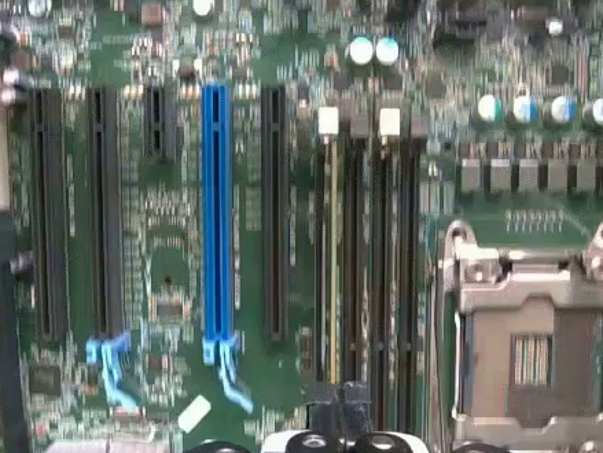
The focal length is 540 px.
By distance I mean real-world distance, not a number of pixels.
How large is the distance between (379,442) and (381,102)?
0.123m

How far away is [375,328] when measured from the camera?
7.86 inches

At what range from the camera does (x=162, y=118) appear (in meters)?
0.186

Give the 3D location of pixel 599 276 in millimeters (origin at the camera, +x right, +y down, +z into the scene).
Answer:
(109, 18, 197)

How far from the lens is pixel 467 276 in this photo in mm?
196

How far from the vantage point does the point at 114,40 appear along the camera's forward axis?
0.629 ft

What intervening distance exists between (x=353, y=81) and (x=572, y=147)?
0.083 m

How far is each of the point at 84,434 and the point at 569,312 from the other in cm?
18.7

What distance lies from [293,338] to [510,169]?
0.100 metres

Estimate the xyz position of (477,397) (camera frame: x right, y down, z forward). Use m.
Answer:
(0.065, 0.063, 0.202)

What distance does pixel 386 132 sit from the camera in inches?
6.96

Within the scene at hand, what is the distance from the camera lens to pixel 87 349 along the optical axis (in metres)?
0.189

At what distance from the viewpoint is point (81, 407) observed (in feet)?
0.668

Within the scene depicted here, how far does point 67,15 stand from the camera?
19.1 centimetres

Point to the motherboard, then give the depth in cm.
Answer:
(179, 236), 19.8 cm

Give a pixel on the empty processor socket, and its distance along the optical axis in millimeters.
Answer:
(530, 347), 201 millimeters
